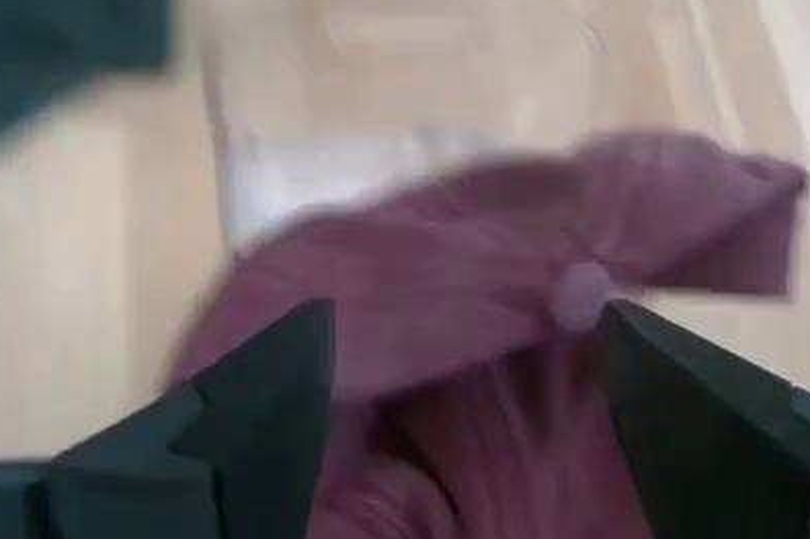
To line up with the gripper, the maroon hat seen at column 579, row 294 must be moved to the left in this image.
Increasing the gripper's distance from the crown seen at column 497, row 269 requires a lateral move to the left.
